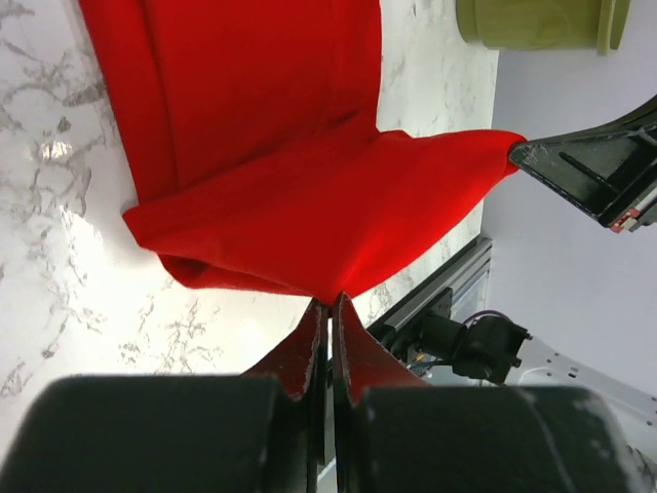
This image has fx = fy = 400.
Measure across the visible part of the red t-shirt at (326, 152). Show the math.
Real size ≈ 26.3 cm
Edge pixels: (126, 152), (508, 152)
Size in the image = 508 − 126 = 382 px
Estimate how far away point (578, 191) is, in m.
0.30
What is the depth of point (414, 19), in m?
0.43
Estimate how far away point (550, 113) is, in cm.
67.6
